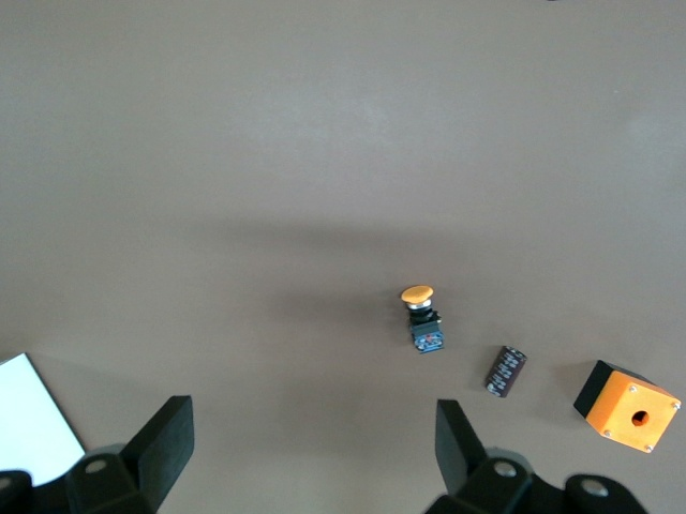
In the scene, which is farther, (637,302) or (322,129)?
(637,302)

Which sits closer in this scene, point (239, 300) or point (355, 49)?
point (355, 49)

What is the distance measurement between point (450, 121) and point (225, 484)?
580mm

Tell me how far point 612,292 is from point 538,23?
0.343 metres

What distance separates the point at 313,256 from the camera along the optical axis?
1.714 feet

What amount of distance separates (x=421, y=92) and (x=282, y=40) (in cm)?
17.1

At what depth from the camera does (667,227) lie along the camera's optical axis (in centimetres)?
51.4

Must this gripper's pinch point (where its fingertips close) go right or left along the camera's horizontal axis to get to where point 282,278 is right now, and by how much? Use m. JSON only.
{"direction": "left", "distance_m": 0.070}

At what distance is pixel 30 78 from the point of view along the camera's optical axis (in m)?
0.479

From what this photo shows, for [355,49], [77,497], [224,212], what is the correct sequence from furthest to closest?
[224,212] → [355,49] → [77,497]

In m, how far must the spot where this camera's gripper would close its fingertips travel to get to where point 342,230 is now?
0.364

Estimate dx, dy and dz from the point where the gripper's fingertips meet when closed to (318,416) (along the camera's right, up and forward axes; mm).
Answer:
(-26, -157, 405)

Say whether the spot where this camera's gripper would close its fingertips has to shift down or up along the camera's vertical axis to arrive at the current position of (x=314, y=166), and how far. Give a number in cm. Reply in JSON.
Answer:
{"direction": "up", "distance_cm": 17.1}

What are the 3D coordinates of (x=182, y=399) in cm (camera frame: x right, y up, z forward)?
(-5.8, -5.0, 14.7)

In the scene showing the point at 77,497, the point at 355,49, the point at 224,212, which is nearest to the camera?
the point at 77,497

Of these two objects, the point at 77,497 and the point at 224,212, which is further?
the point at 224,212

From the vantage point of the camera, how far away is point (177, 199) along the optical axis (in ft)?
1.667

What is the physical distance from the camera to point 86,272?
1.730 feet

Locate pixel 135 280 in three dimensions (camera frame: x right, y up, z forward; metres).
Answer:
(-0.270, -0.027, 0.529)

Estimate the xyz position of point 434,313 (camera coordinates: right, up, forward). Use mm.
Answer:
(112, -69, 525)

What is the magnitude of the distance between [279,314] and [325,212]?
14.5 cm

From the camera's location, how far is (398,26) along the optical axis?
0.467 metres

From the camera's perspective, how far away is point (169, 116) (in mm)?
487

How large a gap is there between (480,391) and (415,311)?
0.519ft

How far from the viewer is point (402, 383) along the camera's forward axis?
0.559 meters

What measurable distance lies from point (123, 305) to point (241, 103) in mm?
300

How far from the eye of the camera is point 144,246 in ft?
1.707
